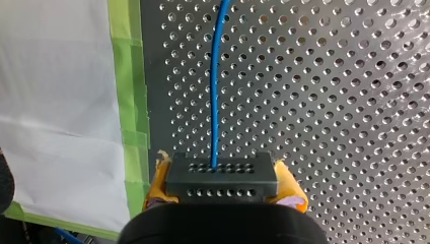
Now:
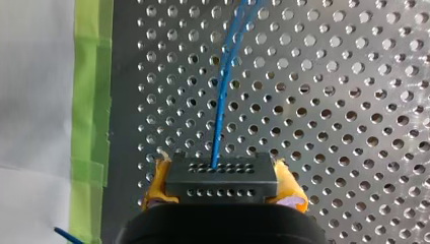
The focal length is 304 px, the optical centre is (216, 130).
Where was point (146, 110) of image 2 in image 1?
[174, 94]
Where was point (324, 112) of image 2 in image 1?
[313, 95]
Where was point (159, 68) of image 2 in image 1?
[182, 63]
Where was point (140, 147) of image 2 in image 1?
[172, 122]
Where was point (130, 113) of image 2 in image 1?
[162, 97]
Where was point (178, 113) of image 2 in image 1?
[200, 97]
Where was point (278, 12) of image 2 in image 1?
[276, 18]
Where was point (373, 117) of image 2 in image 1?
[352, 99]
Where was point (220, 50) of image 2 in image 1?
[230, 49]
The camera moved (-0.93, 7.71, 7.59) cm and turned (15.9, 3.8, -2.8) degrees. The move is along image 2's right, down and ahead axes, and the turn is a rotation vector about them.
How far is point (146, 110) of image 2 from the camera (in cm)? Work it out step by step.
Same point in image 1: (174, 94)
Lens distortion: small
With the camera's turn undone = (174, 94) rotated by (-15.9, -3.8, 2.8) degrees = (153, 176)
Disparity in y = 176 - 110 = 66 px
Pixels from centre = 176 - 130 = 46 px
Depth = (focal length * move down - pixels from centre * move ahead) / disparity = (304 * 7.71 - 46 * 7.59) / 66 = (2343.84 - 349.14) / 66 = 1994.7 / 66 = 30.2 cm
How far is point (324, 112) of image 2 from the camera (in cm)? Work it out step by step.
Same point in image 1: (313, 95)
Lens distortion: small
With the camera's turn undone = (313, 95) rotated by (-15.9, -3.8, 2.8) degrees = (291, 184)
Disparity in y = 184 - 112 = 72 px
Pixels from centre = 184 - 130 = 54 px
Depth = (focal length * move down - pixels from centre * move ahead) / disparity = (304 * 7.71 - 54 * 7.59) / 72 = (2343.84 - 409.86) / 72 = 1933.98 / 72 = 26.9 cm
